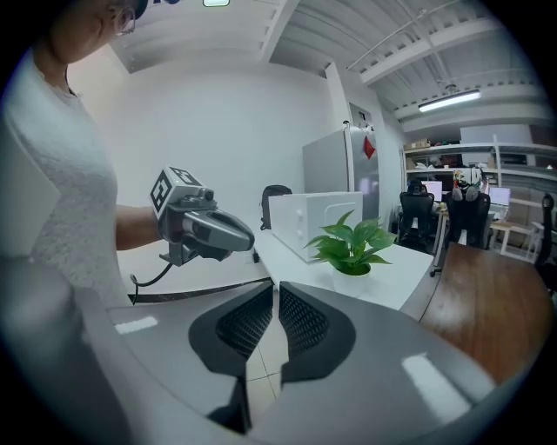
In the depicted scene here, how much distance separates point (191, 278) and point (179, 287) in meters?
0.19

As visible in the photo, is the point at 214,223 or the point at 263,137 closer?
the point at 214,223

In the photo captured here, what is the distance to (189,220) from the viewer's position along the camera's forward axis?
0.17 meters

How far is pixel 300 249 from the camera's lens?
50.7cm

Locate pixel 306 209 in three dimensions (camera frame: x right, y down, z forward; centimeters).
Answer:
(10.0, -3.8, 43.0)

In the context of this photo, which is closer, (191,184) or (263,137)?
(191,184)

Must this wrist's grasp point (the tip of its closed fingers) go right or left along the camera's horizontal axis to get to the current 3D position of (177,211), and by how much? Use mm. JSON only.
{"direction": "left", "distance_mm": 141}

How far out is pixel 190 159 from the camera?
1.02m

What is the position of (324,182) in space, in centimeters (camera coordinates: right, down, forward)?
(41.2, -33.3, 108.4)

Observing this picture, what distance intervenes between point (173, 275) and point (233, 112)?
1.76 meters

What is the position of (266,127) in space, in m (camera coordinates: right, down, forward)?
(-0.101, -0.948, 1.177)

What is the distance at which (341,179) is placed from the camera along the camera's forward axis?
2.999 ft

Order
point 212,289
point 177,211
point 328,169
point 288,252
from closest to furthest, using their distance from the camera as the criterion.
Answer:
point 177,211 < point 288,252 < point 328,169 < point 212,289

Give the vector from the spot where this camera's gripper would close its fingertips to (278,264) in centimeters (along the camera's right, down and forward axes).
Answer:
(1.6, 12.1, 39.3)

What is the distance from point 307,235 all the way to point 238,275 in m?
1.14

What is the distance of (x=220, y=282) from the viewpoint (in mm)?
1263

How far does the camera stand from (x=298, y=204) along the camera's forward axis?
473 millimetres

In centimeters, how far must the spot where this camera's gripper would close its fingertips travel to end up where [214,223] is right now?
11.5

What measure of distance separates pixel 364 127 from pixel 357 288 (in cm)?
198.7

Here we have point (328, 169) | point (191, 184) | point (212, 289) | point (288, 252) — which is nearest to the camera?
point (191, 184)

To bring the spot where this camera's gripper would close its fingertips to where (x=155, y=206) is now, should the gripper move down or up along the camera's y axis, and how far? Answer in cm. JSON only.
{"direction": "up", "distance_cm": 7.7}

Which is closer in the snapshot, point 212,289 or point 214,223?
point 214,223

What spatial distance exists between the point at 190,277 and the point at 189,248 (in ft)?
4.38

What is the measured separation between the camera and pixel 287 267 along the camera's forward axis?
1.560 ft

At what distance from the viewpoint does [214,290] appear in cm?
125.5

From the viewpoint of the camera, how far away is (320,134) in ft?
4.47

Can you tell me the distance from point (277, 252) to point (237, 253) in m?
0.80
